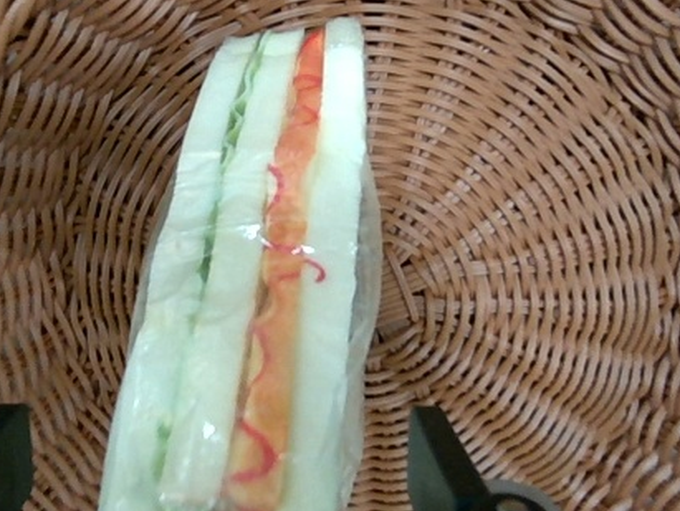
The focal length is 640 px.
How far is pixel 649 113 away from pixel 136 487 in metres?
0.190

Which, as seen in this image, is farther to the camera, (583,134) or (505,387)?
(505,387)

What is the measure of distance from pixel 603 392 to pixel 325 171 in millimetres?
142

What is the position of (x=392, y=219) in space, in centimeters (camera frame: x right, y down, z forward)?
(1.8, -1.3, 22.1)

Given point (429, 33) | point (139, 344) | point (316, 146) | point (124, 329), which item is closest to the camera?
point (139, 344)

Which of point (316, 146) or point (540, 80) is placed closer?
point (316, 146)

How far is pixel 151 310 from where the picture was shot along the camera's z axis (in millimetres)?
145

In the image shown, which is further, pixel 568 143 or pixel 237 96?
pixel 568 143

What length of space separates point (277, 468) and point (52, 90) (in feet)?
0.458

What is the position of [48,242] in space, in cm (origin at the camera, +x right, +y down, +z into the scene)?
(-10.6, -0.5, 22.4)

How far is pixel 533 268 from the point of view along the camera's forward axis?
0.740 feet

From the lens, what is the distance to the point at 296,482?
130mm

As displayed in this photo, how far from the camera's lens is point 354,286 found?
151mm

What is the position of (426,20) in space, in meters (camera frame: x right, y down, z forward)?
(0.028, -0.077, 0.210)

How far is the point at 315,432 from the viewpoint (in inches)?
5.29

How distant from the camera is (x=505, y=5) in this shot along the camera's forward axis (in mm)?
209

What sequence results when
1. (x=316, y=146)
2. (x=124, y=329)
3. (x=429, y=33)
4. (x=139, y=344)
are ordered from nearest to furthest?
(x=139, y=344) → (x=316, y=146) → (x=429, y=33) → (x=124, y=329)

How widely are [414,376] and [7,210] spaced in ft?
0.502

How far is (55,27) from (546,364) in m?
0.196

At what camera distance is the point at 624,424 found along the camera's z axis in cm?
24.9

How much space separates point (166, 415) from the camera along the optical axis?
131mm

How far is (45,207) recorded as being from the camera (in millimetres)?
218
